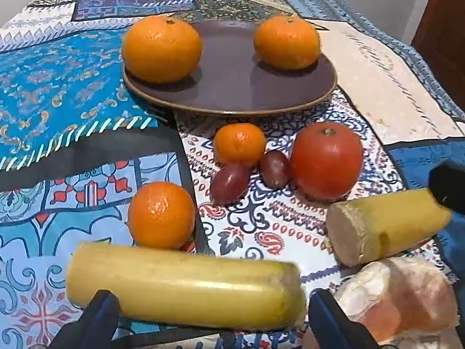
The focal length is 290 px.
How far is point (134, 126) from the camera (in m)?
0.195
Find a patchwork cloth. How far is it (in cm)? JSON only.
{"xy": [24, 160], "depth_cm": 18.7}
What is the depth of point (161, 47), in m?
0.187
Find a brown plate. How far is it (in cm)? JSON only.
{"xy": [231, 82], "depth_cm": 23.2}
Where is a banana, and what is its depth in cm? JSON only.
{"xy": [161, 286], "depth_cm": 11.8}
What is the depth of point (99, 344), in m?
0.082
